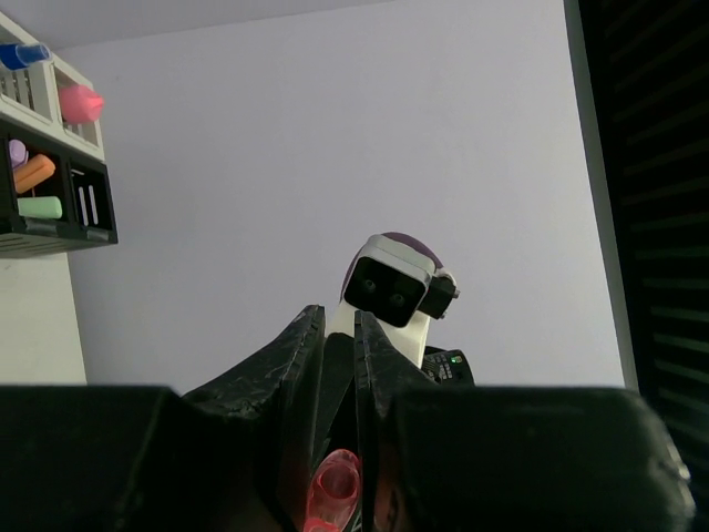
Give the depth of the orange marker at <33, 172> relative to the camera. Answer in inches. Round it. Leave out the unit.
18
Tell me the distance from the viewpoint to the black organiser at <49, 227>. Answer in inches. Round it. Leave out the unit.
17
which is deeper the point at <366, 329> or the green marker at <40, 207>
green marker at <40, 207>
